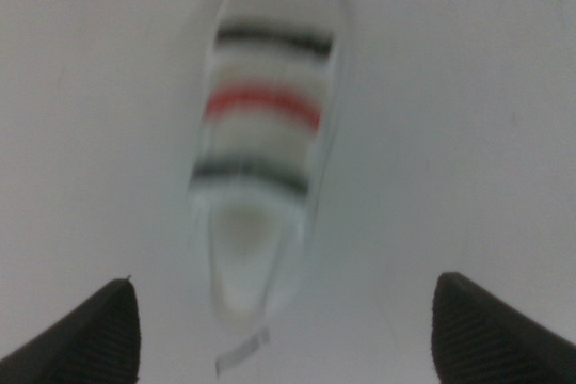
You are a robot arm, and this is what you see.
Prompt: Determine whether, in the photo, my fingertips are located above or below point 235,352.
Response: above

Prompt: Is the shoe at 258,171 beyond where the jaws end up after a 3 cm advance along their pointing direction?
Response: yes

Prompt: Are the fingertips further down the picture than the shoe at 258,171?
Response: yes

